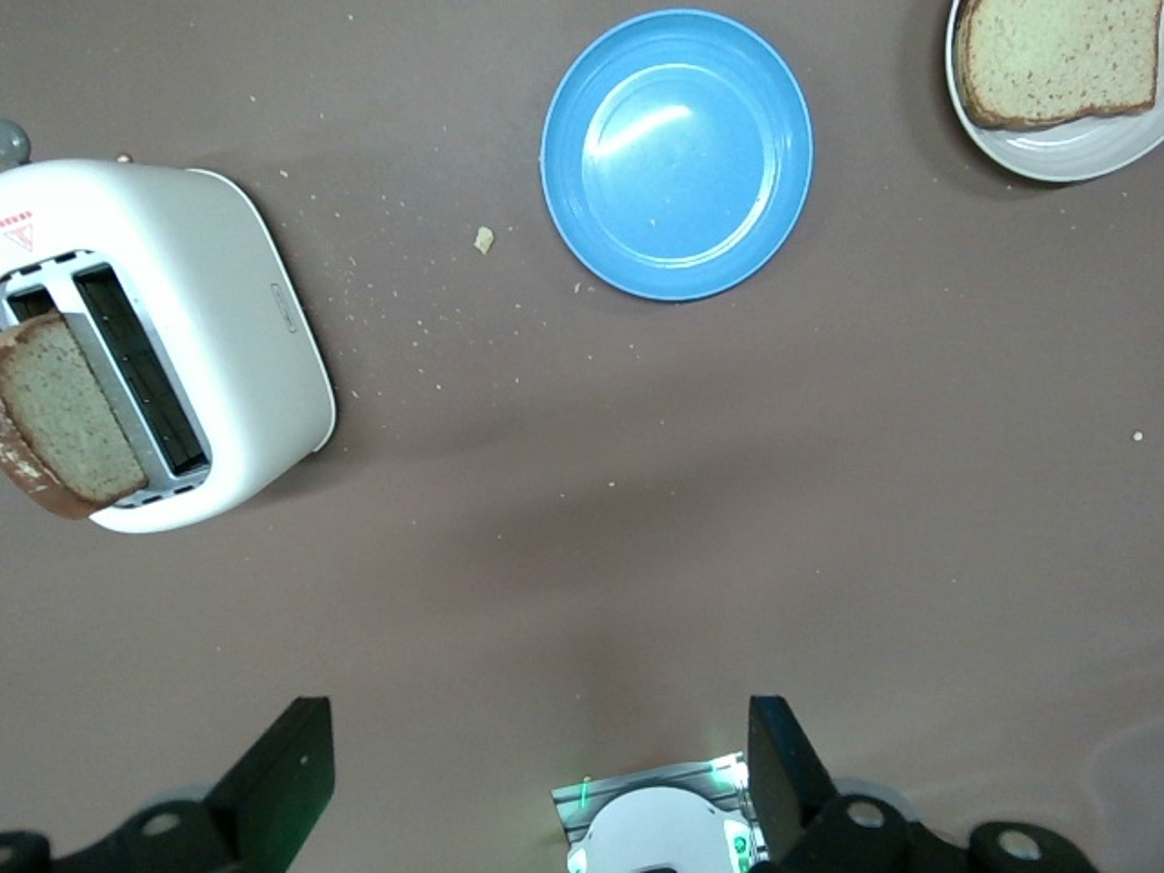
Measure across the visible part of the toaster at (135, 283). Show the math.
Actual size ≈ 21.3 cm
Edge pixels: (82, 161), (233, 506)
Size in the image = √((233 - 82)² + (506 - 161)²) = 377 px
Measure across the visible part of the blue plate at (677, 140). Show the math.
Actual size ≈ 19.7 cm
Edge pixels: (557, 94), (797, 214)
Size in the image = √((797 - 557)² + (214 - 94)²) = 268 px
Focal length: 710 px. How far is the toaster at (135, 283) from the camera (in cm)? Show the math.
Distance = focal length × actual size / size in the image = 710 × 21.3 / 377 = 40.1 cm
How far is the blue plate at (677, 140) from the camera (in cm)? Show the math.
Distance = focal length × actual size / size in the image = 710 × 19.7 / 268 = 52.2 cm
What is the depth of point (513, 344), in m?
0.575
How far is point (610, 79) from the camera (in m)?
0.507
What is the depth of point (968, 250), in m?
0.558
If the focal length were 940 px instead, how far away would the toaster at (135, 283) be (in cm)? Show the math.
Distance = focal length × actual size / size in the image = 940 × 21.3 / 377 = 53.1 cm
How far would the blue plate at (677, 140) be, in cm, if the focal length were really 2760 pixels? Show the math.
Distance = focal length × actual size / size in the image = 2760 × 19.7 / 268 = 202.9 cm
